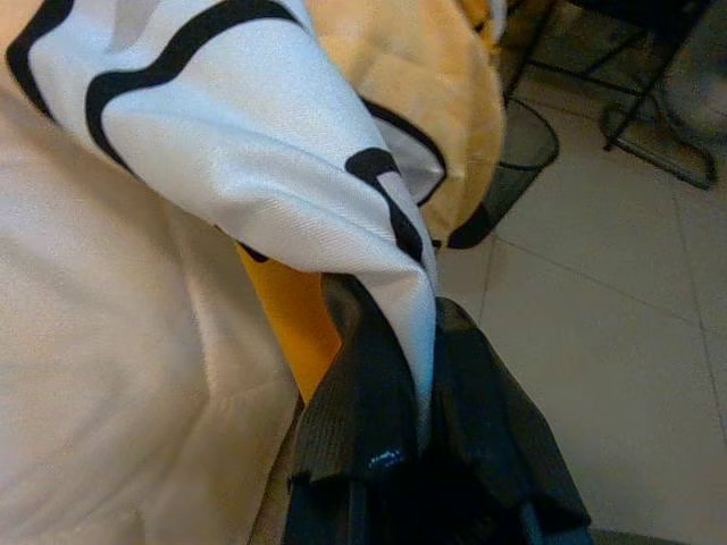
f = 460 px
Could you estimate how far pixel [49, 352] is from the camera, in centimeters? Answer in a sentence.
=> From the viewpoint of this photo, pixel [49, 352] is 11.2 cm away.
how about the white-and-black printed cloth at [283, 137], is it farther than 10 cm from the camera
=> No.
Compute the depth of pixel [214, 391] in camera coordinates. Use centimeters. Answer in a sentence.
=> The distance from the camera to pixel [214, 391] is 14.0 cm.
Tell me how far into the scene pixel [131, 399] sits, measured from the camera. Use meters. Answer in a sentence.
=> In camera coordinates, pixel [131, 399] has a depth of 0.121 m.
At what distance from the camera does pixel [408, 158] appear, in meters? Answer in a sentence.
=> The camera sees pixel [408, 158] at a depth of 0.241 m.
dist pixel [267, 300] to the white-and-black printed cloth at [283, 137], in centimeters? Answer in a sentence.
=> The Euclidean distance from pixel [267, 300] to the white-and-black printed cloth at [283, 137] measures 4.8 cm.
